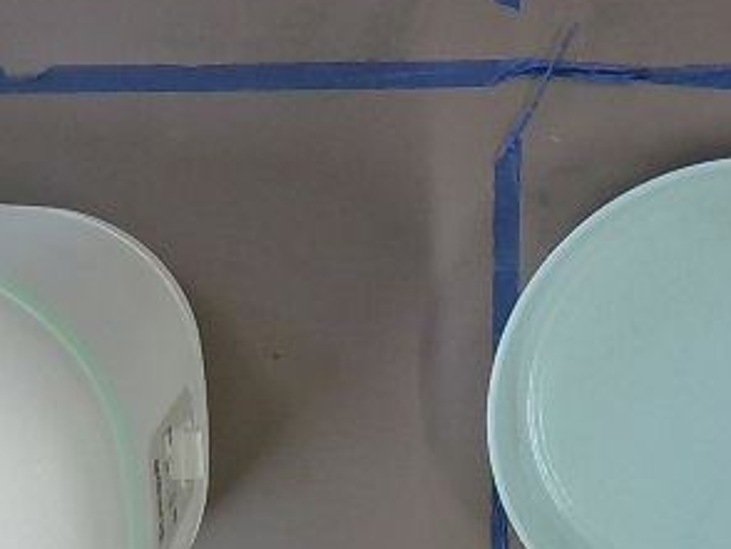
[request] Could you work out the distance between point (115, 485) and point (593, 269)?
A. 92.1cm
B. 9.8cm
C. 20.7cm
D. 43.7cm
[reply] C. 20.7cm
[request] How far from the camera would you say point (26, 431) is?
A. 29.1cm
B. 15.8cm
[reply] A. 29.1cm
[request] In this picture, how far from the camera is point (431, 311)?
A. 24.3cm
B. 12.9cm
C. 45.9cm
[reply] C. 45.9cm
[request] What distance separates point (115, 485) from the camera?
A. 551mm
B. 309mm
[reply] B. 309mm
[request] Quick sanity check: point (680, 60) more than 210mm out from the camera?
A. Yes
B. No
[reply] A. Yes
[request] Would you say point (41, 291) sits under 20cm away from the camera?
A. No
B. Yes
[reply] A. No
